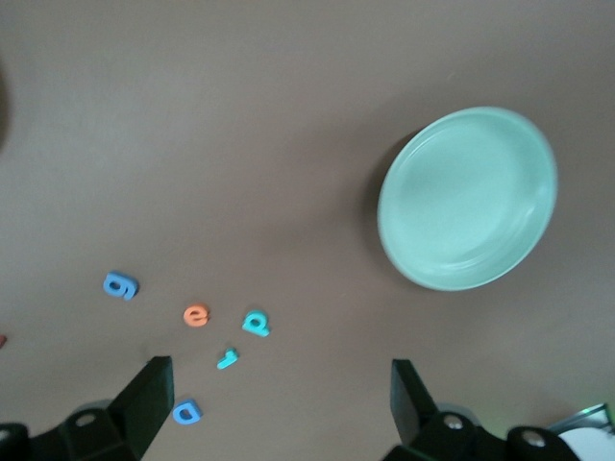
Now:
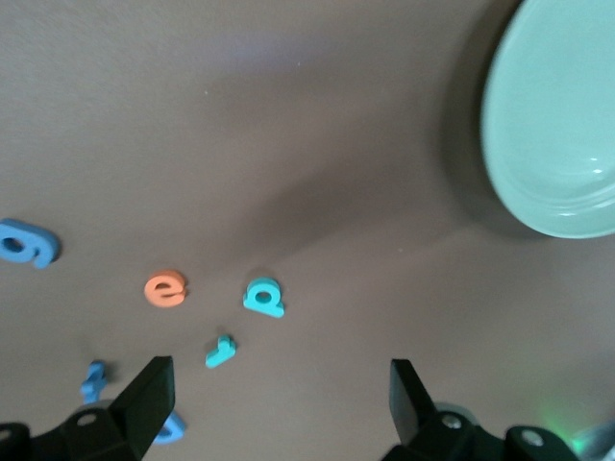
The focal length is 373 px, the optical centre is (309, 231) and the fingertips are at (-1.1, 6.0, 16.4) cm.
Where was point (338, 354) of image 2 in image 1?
[306, 366]
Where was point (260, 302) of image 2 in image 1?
[253, 325]
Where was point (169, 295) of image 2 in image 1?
[198, 319]
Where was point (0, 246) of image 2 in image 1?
[108, 287]
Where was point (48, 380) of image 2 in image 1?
[119, 373]
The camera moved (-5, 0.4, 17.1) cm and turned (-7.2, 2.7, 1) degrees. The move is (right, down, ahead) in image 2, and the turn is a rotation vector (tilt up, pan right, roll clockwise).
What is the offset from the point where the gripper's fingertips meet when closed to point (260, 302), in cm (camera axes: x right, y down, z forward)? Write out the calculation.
Match in image 1: (253, 325)
Lens distortion: small
Corrected for the turn = (253, 325) rotated by (7.2, -2.7, -1) degrees = (238, 278)
Shift in y = 278 − 302 = -24 px
Pixels from centre = 278 − 231 = 47 px
Depth = (focal length × move down − pixels from centre × move ahead) ÷ shift = (373 × 0.4 − 47 × 17.1) ÷ (-24) = (149.2 − 803.7) ÷ (-24) = -654.5 ÷ (-24) = 27.3 cm
Right of the camera = (x − centre x) × depth ÷ focal length = (260 − 309) × 27.3 ÷ 373 = -3.6 cm
Down from the camera = (y − centre y) × depth ÷ focal length = (302 − 231) × 27.3 ÷ 373 = 5.2 cm
From the fingertips = (right, down, depth) − fingertips = (-3.6, 5.2, 27.3) − (-1.1, 6.0, 16.4) = (-2.5, -0.8, 10.9) cm
Is that point where the fingertips would close? no
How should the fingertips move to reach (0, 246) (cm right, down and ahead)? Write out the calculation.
Match in image 1: (108, 287)
Lens distortion: small
Corrected for the turn = (108, 287) rotated by (7.2, -2.7, -1) degrees = (88, 244)
Shift in x = 88 − 0 = 88 px
Pixels from centre = 88 − 309 = -221 px
Depth = (focal length × move right − pixels from centre × move ahead) ÷ shift = (373 × (-5) − (-221) × 17.1) ÷ 88 = (-1865 − (-3779.1)) ÷ 88 = 1914.1 ÷ 88 = 21.8 cm
Right of the camera ≈ -18.3 cm
Down from the camera ≈ 0.9 cm
From the fingertips = (right, down, depth) − fingertips = (-18.3, 0.9, 21.8) − (-1.1, 6.0, 16.4) = (-17.2, -5.1, 5.4) cm
Is that point where the fingertips would close? no
